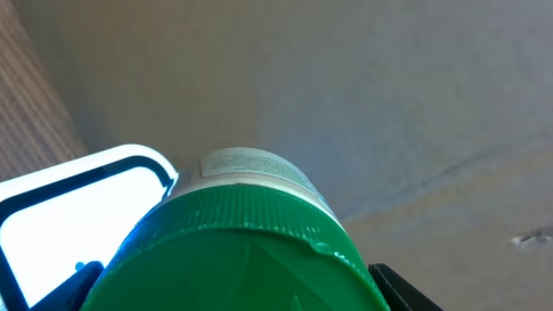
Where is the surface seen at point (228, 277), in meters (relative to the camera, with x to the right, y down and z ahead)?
(-0.009, 0.022, 0.066)

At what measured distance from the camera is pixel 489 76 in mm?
184

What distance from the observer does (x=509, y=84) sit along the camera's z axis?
7.17 inches

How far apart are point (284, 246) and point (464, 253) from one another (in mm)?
168

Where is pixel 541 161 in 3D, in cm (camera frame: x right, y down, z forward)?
(12.4, 0.3, 18.3)

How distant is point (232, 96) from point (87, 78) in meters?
0.125

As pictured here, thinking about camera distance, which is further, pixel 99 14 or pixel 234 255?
pixel 99 14

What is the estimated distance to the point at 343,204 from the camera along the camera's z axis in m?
0.219

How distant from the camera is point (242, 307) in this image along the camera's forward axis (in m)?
0.067

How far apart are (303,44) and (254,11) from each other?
37 mm

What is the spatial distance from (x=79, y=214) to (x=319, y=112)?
0.136 meters

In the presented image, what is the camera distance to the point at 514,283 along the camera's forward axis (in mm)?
195

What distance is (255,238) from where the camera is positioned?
0.066 metres

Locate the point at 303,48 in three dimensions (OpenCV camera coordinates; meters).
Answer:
(0.015, -0.062, 0.213)

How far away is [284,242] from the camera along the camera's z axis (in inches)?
2.62

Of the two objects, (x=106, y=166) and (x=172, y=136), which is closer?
(x=106, y=166)

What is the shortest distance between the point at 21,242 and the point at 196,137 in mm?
130

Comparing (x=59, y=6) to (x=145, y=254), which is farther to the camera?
(x=59, y=6)

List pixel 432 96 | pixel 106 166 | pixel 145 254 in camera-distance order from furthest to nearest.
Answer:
pixel 432 96
pixel 106 166
pixel 145 254

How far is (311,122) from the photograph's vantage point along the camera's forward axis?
21.8 cm

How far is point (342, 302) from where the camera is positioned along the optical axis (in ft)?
0.227

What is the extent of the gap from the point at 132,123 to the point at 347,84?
0.155 meters

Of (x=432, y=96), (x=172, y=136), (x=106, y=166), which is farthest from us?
(x=172, y=136)
